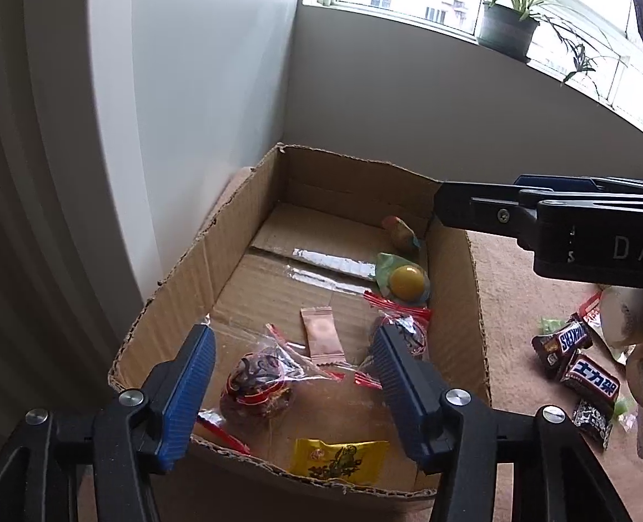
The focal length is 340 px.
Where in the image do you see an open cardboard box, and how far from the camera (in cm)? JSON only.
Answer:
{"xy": [185, 285], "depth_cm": 18.3}

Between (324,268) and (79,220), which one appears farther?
(324,268)

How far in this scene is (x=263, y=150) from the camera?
0.565 m

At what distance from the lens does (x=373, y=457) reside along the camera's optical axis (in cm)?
15.6

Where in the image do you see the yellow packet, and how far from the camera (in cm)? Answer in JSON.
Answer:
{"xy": [338, 458], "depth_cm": 15.2}

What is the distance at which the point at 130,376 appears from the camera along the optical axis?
13.4 cm

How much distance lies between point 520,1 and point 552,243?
84.9cm

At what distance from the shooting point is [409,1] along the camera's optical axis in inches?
44.30

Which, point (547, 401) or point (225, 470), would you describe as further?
point (547, 401)

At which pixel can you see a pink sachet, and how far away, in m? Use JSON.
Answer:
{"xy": [322, 336], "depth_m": 0.225}

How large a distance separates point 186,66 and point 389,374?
229 mm

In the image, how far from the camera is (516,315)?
0.911 feet

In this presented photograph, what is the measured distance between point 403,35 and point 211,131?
1.860ft

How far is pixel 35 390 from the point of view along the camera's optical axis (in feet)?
0.739

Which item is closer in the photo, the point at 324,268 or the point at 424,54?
the point at 324,268

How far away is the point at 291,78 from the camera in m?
0.698

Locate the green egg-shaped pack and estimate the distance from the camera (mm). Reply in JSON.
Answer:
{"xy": [402, 278], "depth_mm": 259}

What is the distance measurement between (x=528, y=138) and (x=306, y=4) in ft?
2.082

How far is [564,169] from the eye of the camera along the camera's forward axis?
0.772 metres

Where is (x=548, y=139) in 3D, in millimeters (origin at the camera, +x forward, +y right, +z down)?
(724, 614, -310)

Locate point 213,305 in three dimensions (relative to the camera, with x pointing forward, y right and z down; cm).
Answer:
(23.1, -7.6, 3.2)
